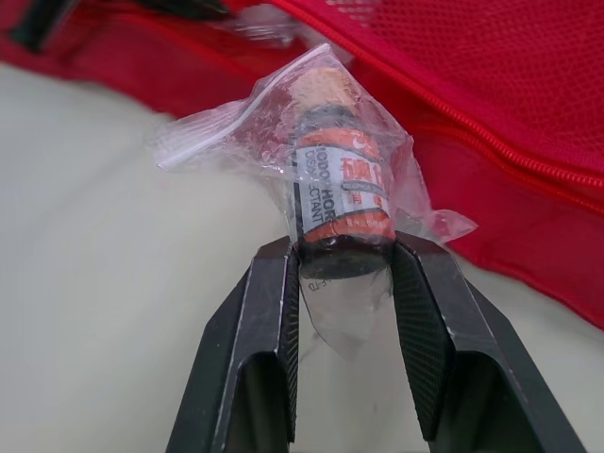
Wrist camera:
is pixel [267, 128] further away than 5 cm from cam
Yes
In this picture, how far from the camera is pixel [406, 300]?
Roughly 7.7 cm.
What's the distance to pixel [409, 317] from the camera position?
Roughly 7.5 cm.
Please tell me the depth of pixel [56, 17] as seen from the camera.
Close to 17.2 cm.
